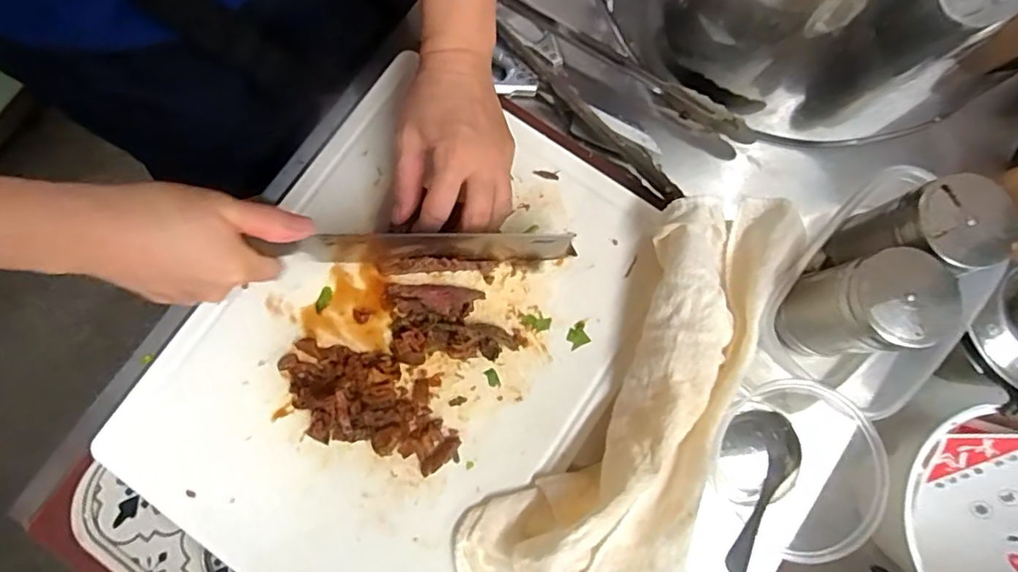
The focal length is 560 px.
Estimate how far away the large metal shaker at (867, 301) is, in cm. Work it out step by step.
Edges: (777, 311), (961, 298)
Physical span ≈ 12.9 cm
Span in the image = √((961 - 777)² + (311 - 298)²) = 184 px
Depth = focal length × physical span / span in the image = 560 × 12.9 / 184 = 39.3 cm
